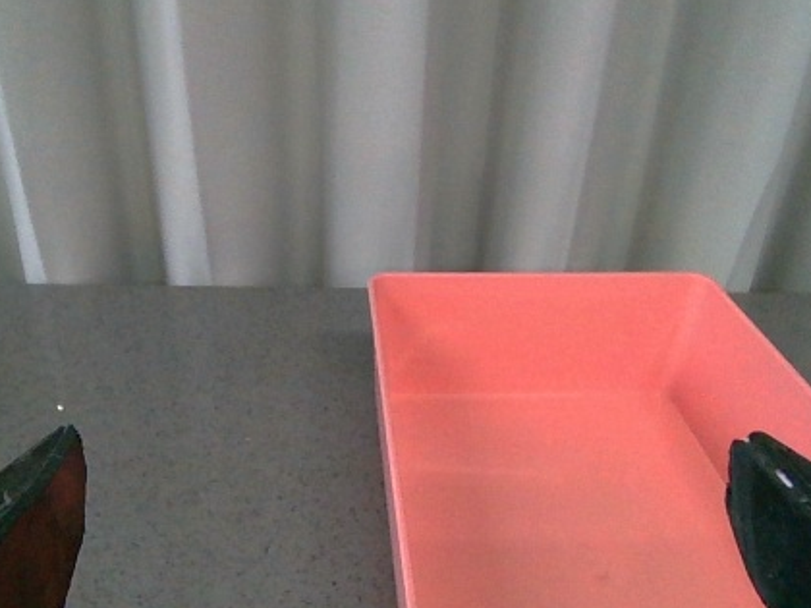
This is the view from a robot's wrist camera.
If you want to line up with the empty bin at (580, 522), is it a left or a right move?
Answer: right
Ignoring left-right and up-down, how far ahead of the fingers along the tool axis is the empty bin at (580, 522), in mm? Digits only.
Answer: 259
